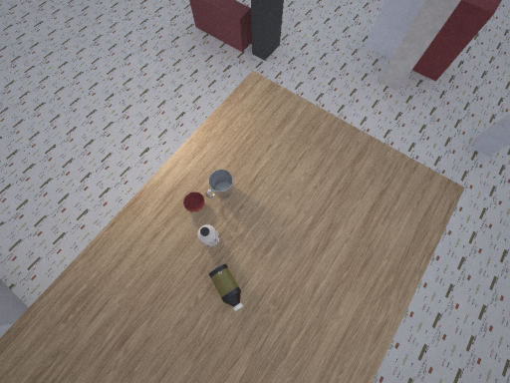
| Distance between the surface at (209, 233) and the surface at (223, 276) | 0.15 meters |
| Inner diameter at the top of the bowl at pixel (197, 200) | 0.08 meters |
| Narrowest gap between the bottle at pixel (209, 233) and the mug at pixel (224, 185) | 0.11 meters |
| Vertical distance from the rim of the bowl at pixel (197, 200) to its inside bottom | 0.03 meters |
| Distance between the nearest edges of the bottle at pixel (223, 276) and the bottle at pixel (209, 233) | 0.08 meters |
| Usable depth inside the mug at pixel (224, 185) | 0.09 meters |
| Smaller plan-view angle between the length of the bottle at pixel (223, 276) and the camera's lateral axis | 58 deg |
